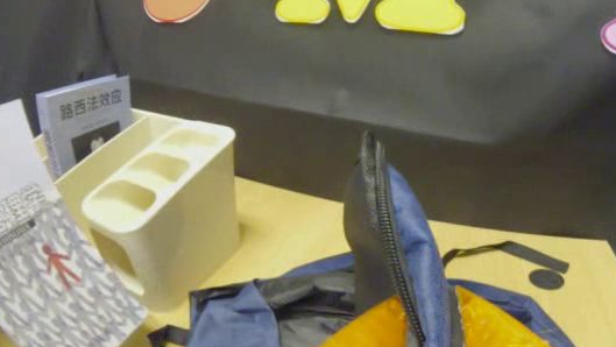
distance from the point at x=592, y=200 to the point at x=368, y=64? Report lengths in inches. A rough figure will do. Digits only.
18
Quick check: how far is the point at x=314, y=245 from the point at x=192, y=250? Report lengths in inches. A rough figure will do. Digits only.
8
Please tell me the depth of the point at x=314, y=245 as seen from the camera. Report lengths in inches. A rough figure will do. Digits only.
24
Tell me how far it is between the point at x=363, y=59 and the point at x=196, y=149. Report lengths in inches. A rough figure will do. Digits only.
12
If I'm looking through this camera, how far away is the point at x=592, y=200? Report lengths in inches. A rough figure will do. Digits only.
19
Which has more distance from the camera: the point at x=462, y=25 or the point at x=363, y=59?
point at x=363, y=59
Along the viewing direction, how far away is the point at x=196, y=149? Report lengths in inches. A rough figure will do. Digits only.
21
